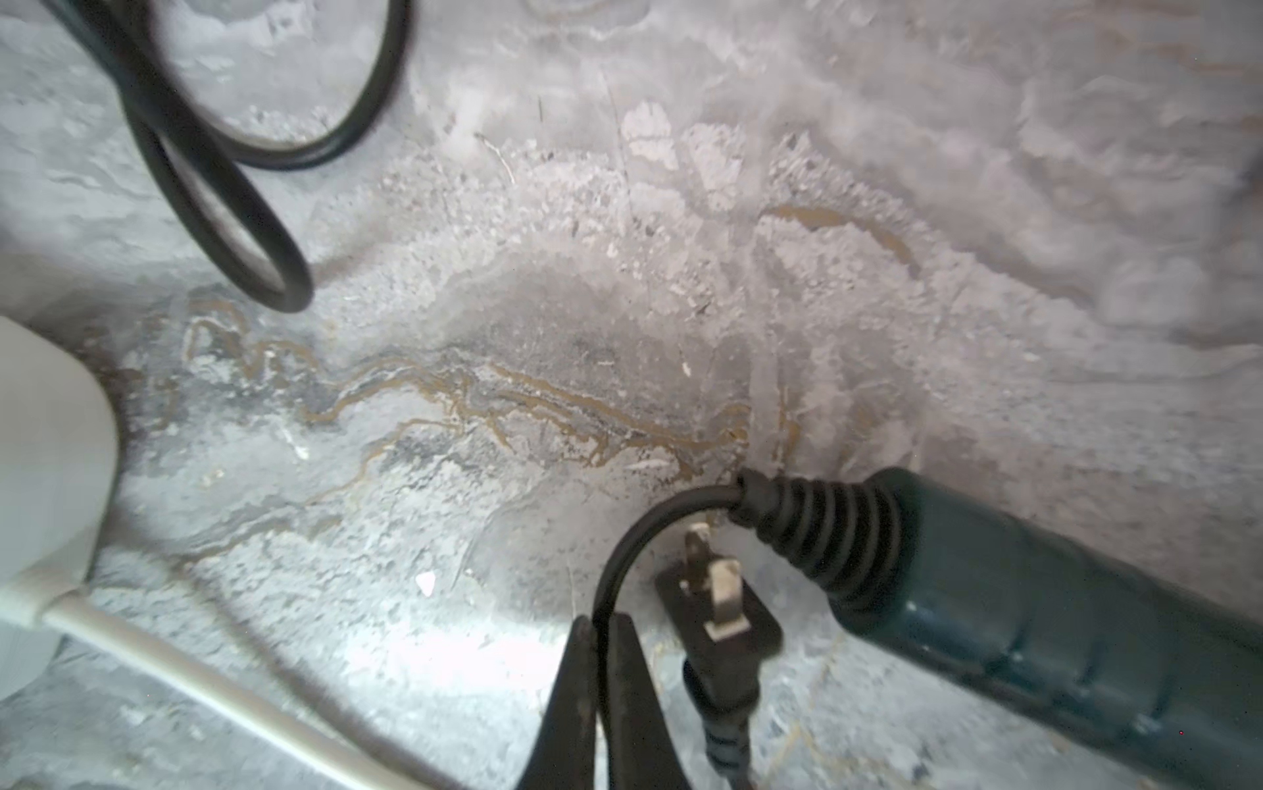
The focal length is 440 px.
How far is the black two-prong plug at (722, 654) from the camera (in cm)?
9.9
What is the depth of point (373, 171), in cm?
11.5
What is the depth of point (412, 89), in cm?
11.3
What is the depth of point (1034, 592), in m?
0.081
